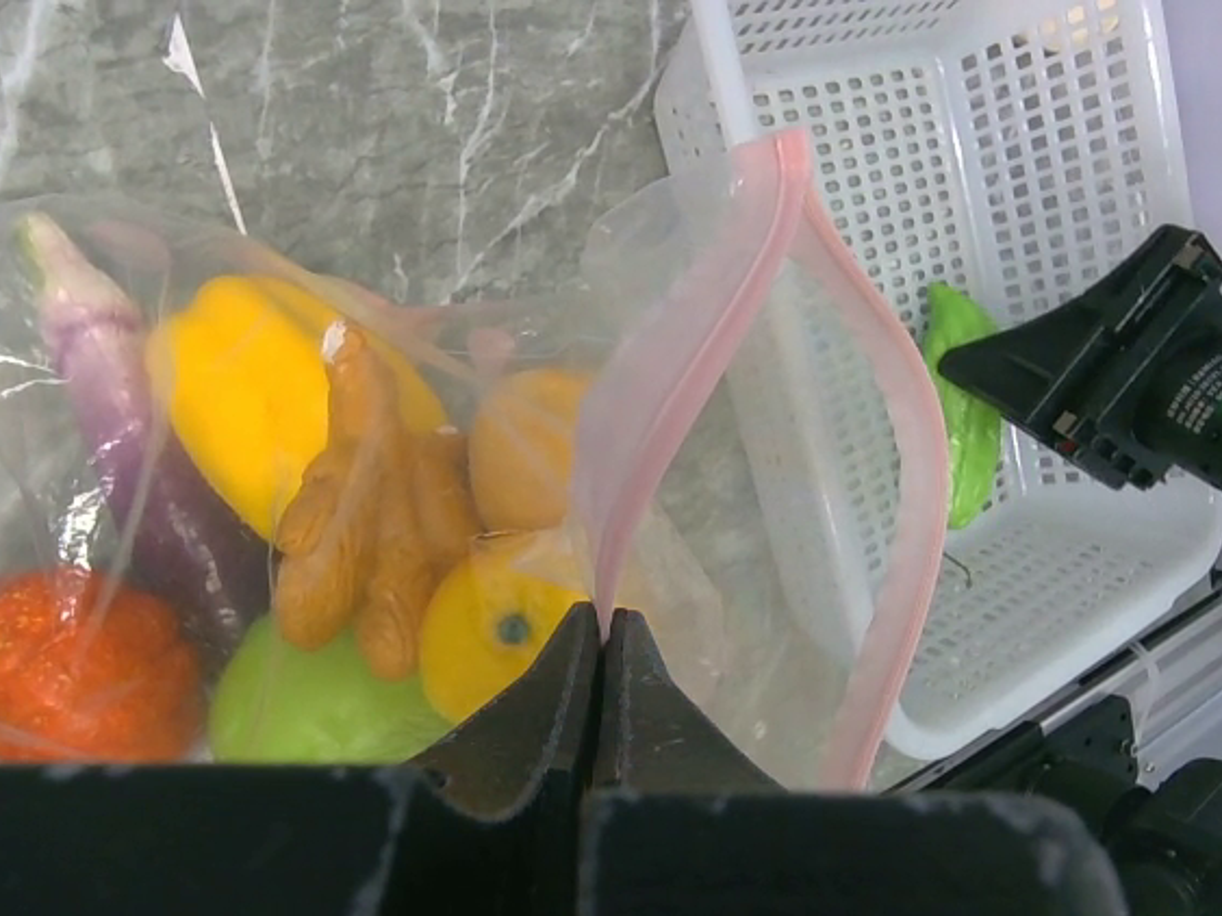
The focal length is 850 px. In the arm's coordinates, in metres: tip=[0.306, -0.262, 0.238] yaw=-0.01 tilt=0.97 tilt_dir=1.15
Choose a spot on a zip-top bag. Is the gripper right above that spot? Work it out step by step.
Zip-top bag: at (736, 587)
Where the gripper would land: (458, 586)
Gap right in the picture ≈ 0.186 m
Gap up in the picture ≈ -0.018 m
Picture right, in the arm's axes = (cos(yaw), sin(yaw)) = (cos(-0.01), sin(-0.01)) = (1.000, -0.010)
Picture up, in the arm's axes = (-sin(yaw), cos(yaw)) = (0.010, 1.000)
Move = gap right × picture right + gap up × picture up = 0.186 × (1.000, -0.010) + (-0.018) × (0.010, 1.000) = (0.186, -0.020) m
Target = tip + move = (0.306, -0.262) + (0.186, -0.020) = (0.492, -0.282) m
Length of the move = √(0.186² + (-0.020)²) = 0.187 m
Lined up (within 0.02 m)? 0.187 ≥ 0.02, so no
